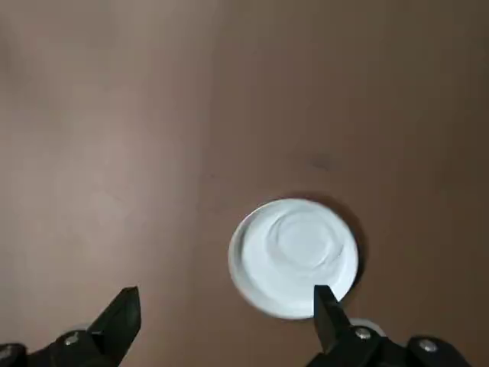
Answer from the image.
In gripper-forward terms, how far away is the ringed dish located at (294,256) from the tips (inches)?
11.2in
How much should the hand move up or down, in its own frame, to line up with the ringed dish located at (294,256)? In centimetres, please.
8.7cm down
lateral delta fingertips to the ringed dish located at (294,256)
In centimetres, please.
8.2cm right
